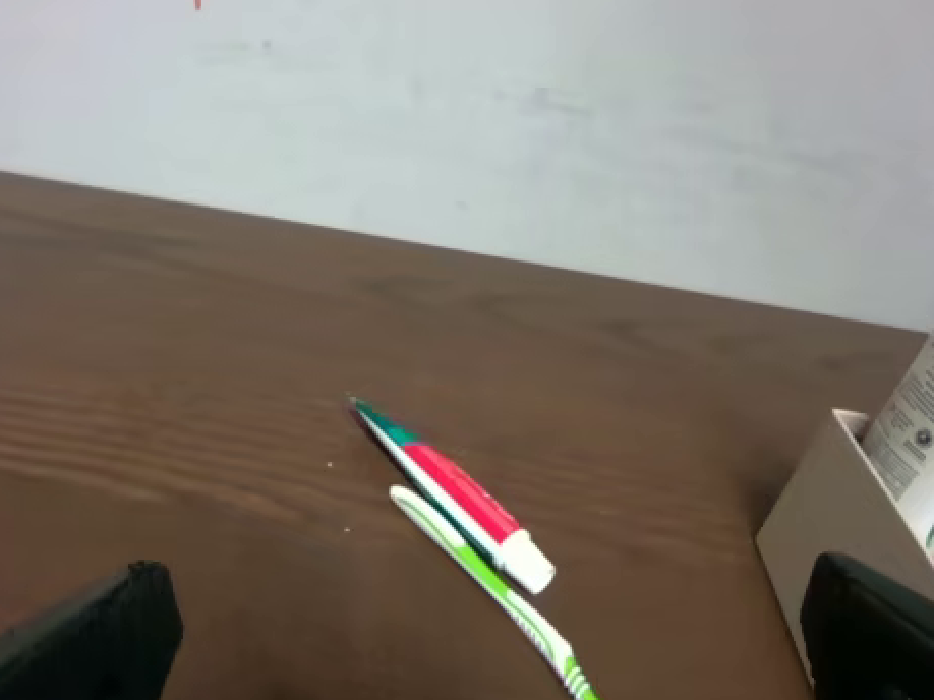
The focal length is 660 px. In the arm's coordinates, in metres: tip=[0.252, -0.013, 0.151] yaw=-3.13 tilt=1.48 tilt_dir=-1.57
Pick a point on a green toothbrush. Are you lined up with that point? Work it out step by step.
Green toothbrush: at (548, 642)
Going straight down, the gripper lands: below the picture
Error right in the picture ≈ 0.065 m
Error up in the picture ≈ 0.109 m
Picture right, in the arm's axes = (cos(yaw), sin(yaw)) = (cos(-3.13), sin(-3.13)) = (-1.000, -0.012)
Picture up, in the arm's axes = (-sin(yaw), cos(yaw)) = (0.012, -1.000)
Move = error right × picture right + error up × picture up = 0.065 × (-1.000, -0.012) + 0.109 × (0.012, -1.000) = (-0.064, -0.110) m
New position = tip + move = (0.252, -0.013) + (-0.064, -0.110) = (0.188, -0.123) m
Distance to move = √((-0.064)² + (-0.110)²) = 0.127 m
Lined up (within 0.02 m)? 0.127 ≥ 0.02, so no
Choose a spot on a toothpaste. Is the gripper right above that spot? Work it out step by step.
Toothpaste: at (491, 528)
Going straight down, the gripper lands: below the picture
Error right in the picture ≈ 0.039 m
Error up in the picture ≈ 0.160 m
Picture right, in the arm's axes = (cos(yaw), sin(yaw)) = (cos(-3.13), sin(-3.13)) = (-1.000, -0.012)
Picture up, in the arm's axes = (-sin(yaw), cos(yaw)) = (0.012, -1.000)
Move = error right × picture right + error up × picture up = 0.039 × (-1.000, -0.012) + 0.160 × (0.012, -1.000) = (-0.037, -0.160) m
New position = tip + move = (0.252, -0.013) + (-0.037, -0.160) = (0.215, -0.173) m
Distance to move = √((-0.037)² + (-0.160)²) = 0.164 m
Lined up (within 0.02 m)? 0.164 ≥ 0.02, so no
